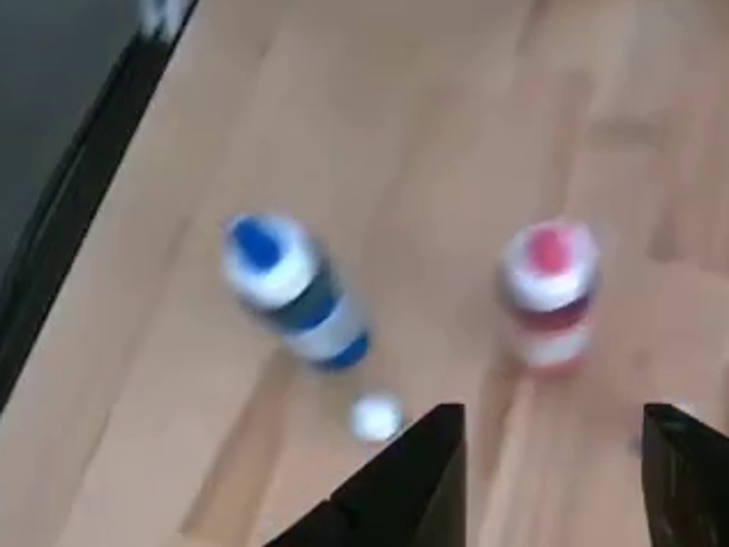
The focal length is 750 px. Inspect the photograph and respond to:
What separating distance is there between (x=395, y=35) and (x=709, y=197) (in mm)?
184

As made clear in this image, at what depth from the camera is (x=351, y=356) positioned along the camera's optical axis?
332 mm

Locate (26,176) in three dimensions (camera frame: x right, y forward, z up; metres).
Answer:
(-0.591, 1.449, 0.170)

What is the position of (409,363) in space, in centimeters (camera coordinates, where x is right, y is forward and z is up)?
(2.1, 33.5, -4.0)

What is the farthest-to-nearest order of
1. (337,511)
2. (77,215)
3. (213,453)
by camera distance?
(77,215) > (213,453) > (337,511)

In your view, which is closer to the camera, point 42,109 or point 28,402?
point 28,402

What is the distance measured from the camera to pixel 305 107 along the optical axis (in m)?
0.398

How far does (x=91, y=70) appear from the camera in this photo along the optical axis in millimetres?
1514

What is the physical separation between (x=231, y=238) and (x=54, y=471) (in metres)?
0.166

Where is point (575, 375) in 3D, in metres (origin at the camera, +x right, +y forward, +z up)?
(0.093, 0.316, -0.045)

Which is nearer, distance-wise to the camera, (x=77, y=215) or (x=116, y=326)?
(x=116, y=326)

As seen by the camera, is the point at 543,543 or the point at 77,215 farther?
the point at 77,215

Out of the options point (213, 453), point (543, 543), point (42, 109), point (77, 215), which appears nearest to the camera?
point (543, 543)

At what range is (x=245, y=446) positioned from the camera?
336 mm

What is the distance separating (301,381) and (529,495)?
11.3 cm

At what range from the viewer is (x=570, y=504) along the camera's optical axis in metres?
0.297

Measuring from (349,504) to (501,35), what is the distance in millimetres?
357

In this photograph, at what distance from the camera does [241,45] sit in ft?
1.383

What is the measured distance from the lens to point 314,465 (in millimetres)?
326

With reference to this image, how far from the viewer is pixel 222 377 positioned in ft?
1.151

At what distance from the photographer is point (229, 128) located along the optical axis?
1.321 ft

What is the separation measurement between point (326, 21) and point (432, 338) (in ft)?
0.623
